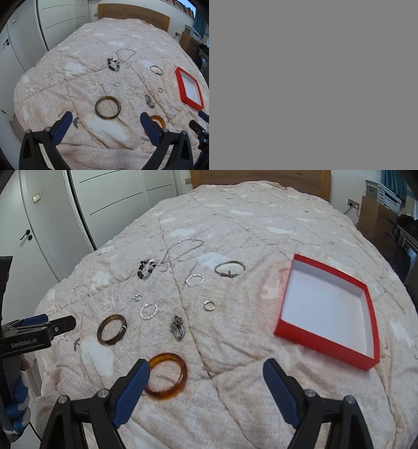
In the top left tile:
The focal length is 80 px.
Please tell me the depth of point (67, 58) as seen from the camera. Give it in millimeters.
The camera is 356 millimeters from point (67, 58).
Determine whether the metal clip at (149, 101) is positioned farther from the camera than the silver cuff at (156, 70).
no
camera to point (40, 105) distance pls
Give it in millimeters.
Estimated at 218 millimeters.
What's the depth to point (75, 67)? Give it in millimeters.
Maybe 322 millimeters.
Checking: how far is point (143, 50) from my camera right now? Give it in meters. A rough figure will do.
I'd say 0.43 meters.
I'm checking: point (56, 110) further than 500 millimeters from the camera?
no
